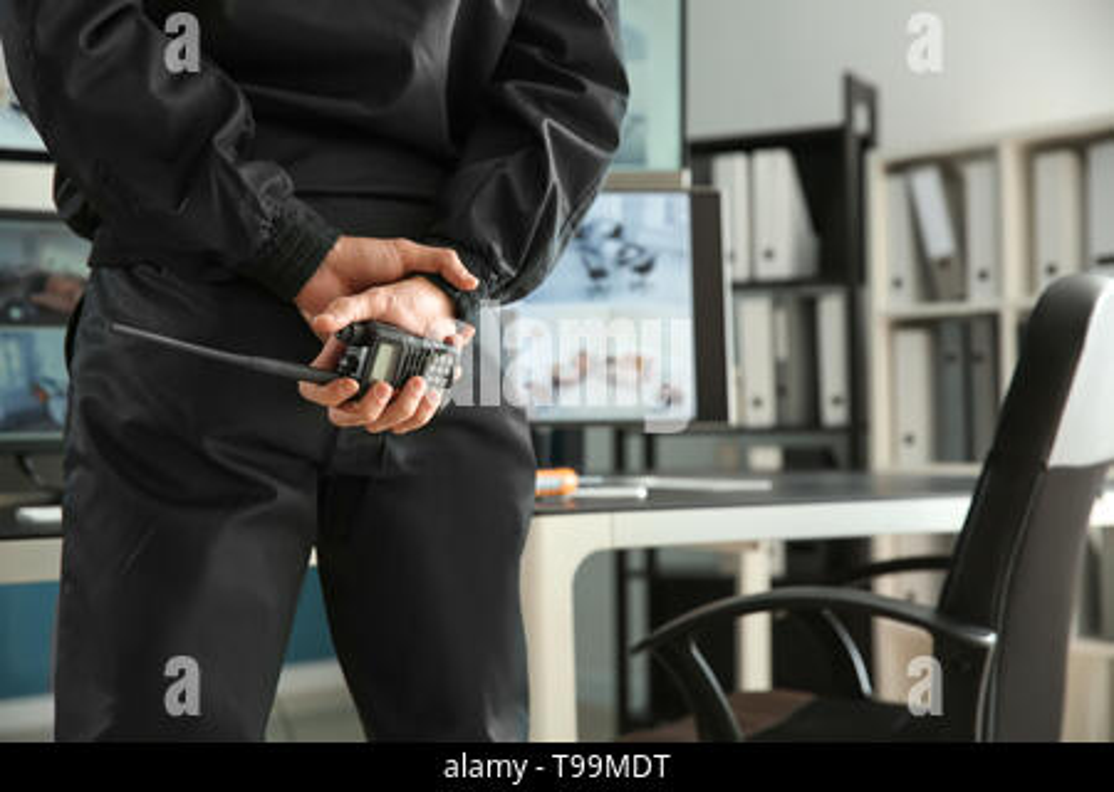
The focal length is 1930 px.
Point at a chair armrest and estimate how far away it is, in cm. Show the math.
Location: (820, 605)
Edge pixels: (634, 644), (996, 634)
Apparent size = √((996 − 634)² + (644 − 634)²) = 362 px
Physical size ≈ 43.1 cm
Depth = focal length × physical size / apparent size = 1930 × 43.1 / 362 = 229.8 cm
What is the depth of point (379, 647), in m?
1.84
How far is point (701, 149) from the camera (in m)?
4.49
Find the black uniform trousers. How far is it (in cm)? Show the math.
Location: (253, 528)
Edge pixels: (70, 424), (526, 676)
Apparent size = √((526 − 70)² + (676 − 424)²) = 521 px
Physical size ≈ 48.0 cm
Depth = focal length × physical size / apparent size = 1930 × 48.0 / 521 = 177.8 cm
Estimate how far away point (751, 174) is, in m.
4.30
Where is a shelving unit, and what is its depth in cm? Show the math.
Location: (837, 253)
Edge pixels: (837, 466), (847, 75)
Apparent size = √((847 − 837)² + (466 − 75)²) = 391 px
Physical size ≈ 88.3 cm
Depth = focal length × physical size / apparent size = 1930 × 88.3 / 391 = 435.9 cm
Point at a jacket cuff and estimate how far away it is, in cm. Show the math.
Location: (293, 248)
Edge pixels: (271, 290), (313, 211)
Apparent size = √((313 − 271)² + (290 − 211)²) = 89 px
Physical size ≈ 8.2 cm
Depth = focal length × physical size / apparent size = 1930 × 8.2 / 89 = 177.8 cm
